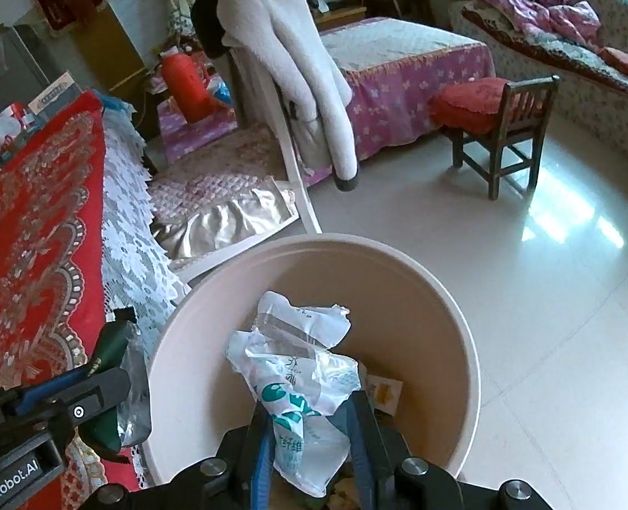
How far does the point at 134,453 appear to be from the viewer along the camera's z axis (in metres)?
0.203

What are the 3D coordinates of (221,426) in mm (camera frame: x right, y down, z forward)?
(-98, 178, 318)

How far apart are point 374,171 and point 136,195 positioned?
3.363 ft

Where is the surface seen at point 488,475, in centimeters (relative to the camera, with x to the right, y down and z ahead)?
(44.0, 51.6, 63.0)

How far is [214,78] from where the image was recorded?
4.249ft

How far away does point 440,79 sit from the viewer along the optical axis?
1.287m

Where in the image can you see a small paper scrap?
(384, 393)

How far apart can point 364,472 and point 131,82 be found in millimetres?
2932

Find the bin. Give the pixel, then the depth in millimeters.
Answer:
(464,365), 200 millimeters

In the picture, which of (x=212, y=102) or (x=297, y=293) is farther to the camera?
(x=212, y=102)

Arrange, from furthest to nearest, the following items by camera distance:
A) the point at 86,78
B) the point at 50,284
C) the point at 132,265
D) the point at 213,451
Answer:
the point at 86,78 > the point at 132,265 > the point at 50,284 > the point at 213,451

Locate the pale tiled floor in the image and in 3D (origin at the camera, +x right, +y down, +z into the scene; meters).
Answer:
(581, 365), at (0.774, 0.274, 0.723)

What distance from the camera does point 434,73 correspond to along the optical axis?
1261 mm

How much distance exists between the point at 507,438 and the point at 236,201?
0.889 m

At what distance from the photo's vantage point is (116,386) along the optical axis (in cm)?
13.6

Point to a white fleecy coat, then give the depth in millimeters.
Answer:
(281,60), 507 millimeters

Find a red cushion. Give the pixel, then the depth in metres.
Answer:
(471, 103), 1.005 metres

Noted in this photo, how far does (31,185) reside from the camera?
610mm

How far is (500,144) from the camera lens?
990 millimetres

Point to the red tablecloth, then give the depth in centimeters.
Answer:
[25, 265], 37.2 centimeters

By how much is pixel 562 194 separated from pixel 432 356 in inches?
51.36

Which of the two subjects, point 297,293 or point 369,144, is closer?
point 297,293

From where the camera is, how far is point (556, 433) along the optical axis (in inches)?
25.04
